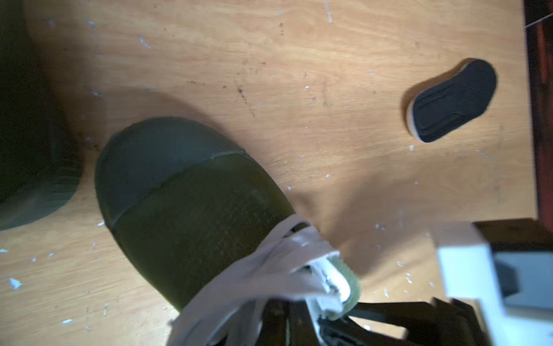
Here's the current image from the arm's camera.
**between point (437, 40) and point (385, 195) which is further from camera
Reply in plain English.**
Between point (437, 40) and point (385, 195), the greater distance from the camera belongs to point (437, 40).

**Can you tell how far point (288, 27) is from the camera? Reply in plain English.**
Point (288, 27) lies at roughly 0.193 m from the camera.

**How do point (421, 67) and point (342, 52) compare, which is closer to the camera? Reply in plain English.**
Between point (421, 67) and point (342, 52), the one that comes first in depth is point (342, 52).

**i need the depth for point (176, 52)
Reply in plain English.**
In this image, the depth of point (176, 52) is roughly 0.156 m.

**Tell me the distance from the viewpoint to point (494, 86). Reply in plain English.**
The depth of point (494, 86) is 0.318 m.

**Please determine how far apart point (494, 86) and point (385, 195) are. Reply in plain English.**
Between point (494, 86) and point (385, 195), the distance is 0.283 m.

